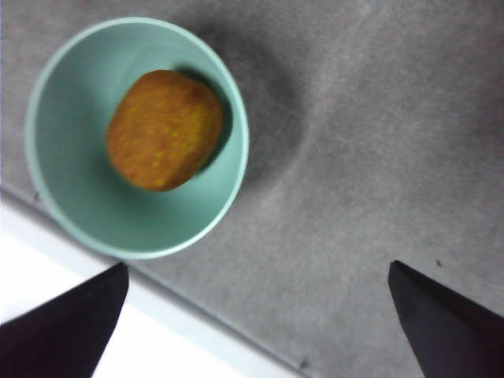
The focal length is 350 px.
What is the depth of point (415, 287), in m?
0.103
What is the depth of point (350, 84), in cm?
21.0
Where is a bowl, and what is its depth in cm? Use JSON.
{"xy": [124, 220], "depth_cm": 20.6}
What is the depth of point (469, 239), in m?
0.208
